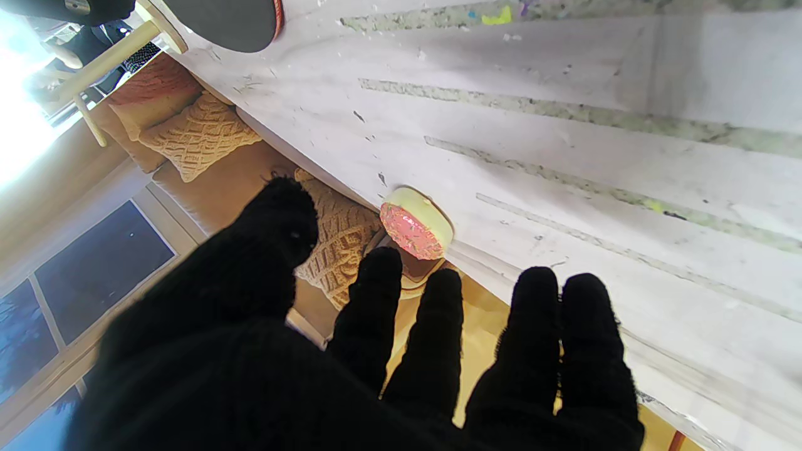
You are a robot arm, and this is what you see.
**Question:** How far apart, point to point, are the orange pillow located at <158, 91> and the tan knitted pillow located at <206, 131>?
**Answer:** About 0.169 metres.

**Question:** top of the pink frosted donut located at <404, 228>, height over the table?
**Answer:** Its top is 0.036 metres up.

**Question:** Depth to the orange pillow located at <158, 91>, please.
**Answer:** I'd say 0.783 metres.

